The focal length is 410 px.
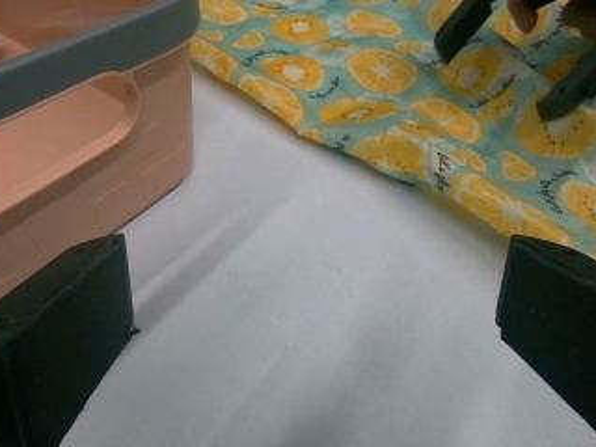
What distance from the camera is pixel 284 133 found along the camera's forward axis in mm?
239

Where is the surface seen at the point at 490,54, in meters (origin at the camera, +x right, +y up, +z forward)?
(0.127, 0.112, 0.273)

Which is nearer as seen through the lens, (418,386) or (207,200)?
(418,386)

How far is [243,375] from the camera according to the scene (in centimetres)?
14.8

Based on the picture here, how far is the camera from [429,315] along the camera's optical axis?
0.173 metres

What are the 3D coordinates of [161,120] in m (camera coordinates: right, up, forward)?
(-0.057, 0.043, 0.164)

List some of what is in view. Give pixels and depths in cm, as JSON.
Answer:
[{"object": "cloth", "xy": [405, 103], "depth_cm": 26.6}, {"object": "bin", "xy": [69, 159], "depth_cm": 13.6}]

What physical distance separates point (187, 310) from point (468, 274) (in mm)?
126

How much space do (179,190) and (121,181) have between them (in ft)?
0.135

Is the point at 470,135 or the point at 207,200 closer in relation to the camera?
the point at 207,200

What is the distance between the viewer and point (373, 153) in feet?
0.741

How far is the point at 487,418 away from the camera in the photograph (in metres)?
0.148

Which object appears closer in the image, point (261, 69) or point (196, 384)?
point (196, 384)

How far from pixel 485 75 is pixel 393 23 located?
0.320ft

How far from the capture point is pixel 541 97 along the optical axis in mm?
249

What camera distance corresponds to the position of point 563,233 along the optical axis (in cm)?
19.3

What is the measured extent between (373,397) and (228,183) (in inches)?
4.81

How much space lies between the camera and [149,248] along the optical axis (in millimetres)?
179
